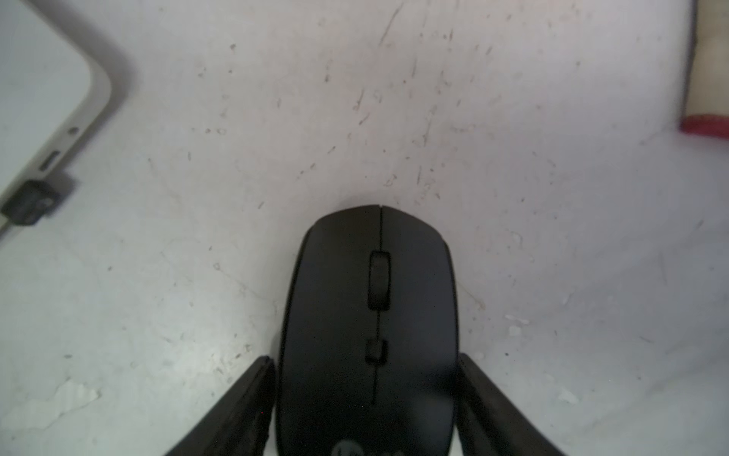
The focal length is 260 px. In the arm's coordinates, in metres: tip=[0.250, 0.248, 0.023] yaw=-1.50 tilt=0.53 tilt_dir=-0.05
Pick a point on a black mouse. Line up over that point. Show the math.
Black mouse: pixel (374, 296)
Going straight down, the gripper lands at: (361, 368)
Offset right in the picture ≈ 0.003 m
Offset up in the picture ≈ 0.028 m
Picture right, in the arm's axes = (cos(yaw), sin(yaw)) = (cos(-1.50), sin(-1.50)) = (0.071, -0.997)
Picture up, in the arm's axes = (-sin(yaw), cos(yaw)) = (0.997, 0.071)
Move = offset right × picture right + offset up × picture up = 0.003 × (0.071, -0.997) + 0.028 × (0.997, 0.071) = (0.028, -0.001) m
New position = tip + move = (0.250, 0.248) + (0.028, -0.001) = (0.278, 0.247) m
Length of the move = √(0.028² + (-0.001)²) = 0.028 m
Already lined up (within 0.02 m)? 0.028 ≥ 0.02, so no
